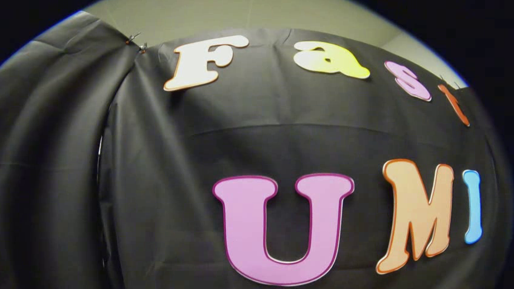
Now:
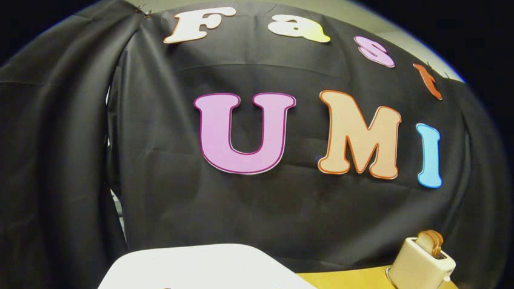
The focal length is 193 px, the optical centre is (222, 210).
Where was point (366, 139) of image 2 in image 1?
[426, 217]
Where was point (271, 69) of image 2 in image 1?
[313, 132]
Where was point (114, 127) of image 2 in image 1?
[111, 225]
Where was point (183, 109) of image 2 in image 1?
[200, 198]
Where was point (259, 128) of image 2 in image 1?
[304, 226]
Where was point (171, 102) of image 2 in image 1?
[181, 185]
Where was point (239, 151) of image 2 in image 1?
[279, 261]
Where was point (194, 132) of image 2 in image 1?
[216, 231]
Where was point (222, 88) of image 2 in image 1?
[249, 165]
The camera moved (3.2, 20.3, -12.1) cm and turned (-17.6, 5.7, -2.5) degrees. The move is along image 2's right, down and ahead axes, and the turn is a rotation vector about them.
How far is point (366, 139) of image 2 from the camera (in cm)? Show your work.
Match in image 1: (426, 217)
Lens distortion: too large to triangulate
Depth by eye ≈ 45.8 cm
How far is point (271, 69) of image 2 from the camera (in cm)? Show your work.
Match in image 1: (313, 132)
Lens distortion: too large to triangulate
Depth by eye ≈ 44.2 cm
